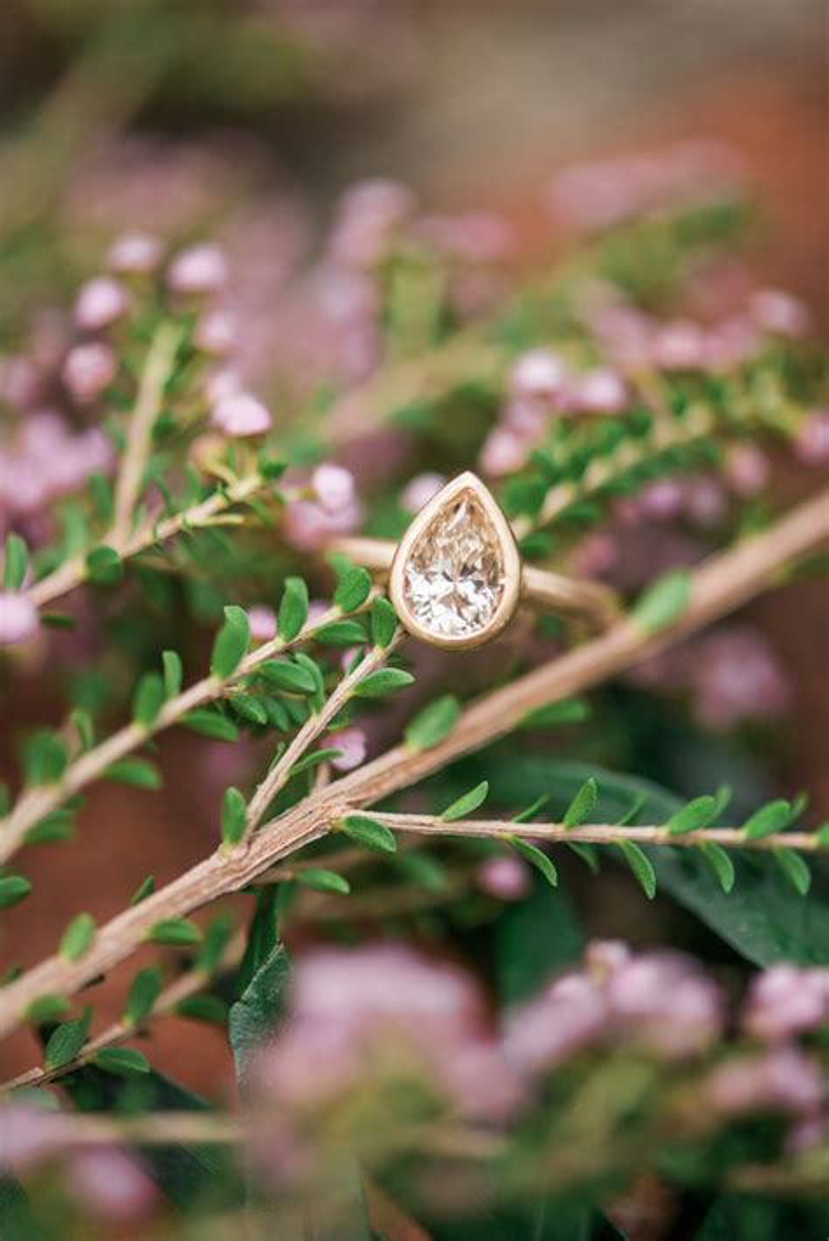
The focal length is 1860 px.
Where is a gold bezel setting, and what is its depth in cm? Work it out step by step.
Pixel: (506, 561)
Edges: (448, 649), (469, 471)
Apparent size = sqrt((469 - 448)^2 + (649 - 471)^2) = 179 px
True size: about 1.1 cm
Distance from the camera = focal length * true size / apparent size = 1860 * 1.1 / 179 = 11.4 cm
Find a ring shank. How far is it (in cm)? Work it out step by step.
Pixel: (530, 582)
Edges: (331, 544), (618, 607)
Apparent size = sqrt((618 - 331)^2 + (607 - 544)^2) = 294 px
True size: about 2.1 cm
Distance from the camera = focal length * true size / apparent size = 1860 * 2.1 / 294 = 13.3 cm
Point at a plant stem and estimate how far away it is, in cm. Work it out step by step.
Pixel: (602, 832)
Edges: (371, 815), (826, 843)
Apparent size = sqrt((826 - 371)^2 + (843 - 815)^2) = 456 px
True size: about 2.8 cm
Distance from the camera = focal length * true size / apparent size = 1860 * 2.8 / 456 = 11.4 cm
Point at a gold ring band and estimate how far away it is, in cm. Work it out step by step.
Pixel: (469, 570)
Edges: (340, 539), (616, 612)
Apparent size = sqrt((616 - 340)^2 + (612 - 539)^2) = 285 px
True size: about 1.8 cm
Distance from the camera = focal length * true size / apparent size = 1860 * 1.8 / 285 = 11.7 cm
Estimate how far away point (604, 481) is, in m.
0.13
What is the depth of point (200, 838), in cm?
15.9
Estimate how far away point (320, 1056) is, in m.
0.11
